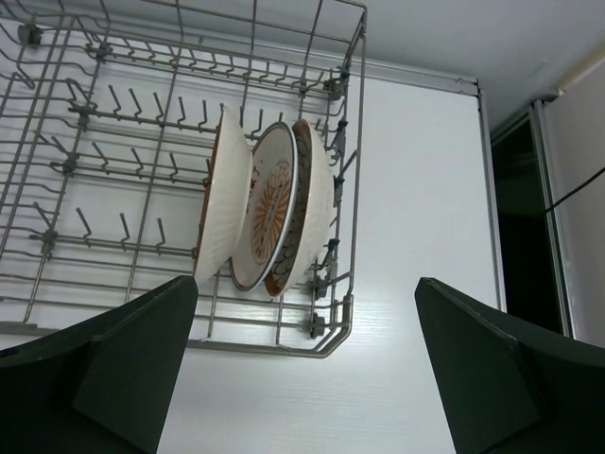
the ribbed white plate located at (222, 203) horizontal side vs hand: left
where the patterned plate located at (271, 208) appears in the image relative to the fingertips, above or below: above
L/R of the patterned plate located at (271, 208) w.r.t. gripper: left
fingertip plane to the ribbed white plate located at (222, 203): 15.5 cm
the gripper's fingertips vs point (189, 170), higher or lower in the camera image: lower
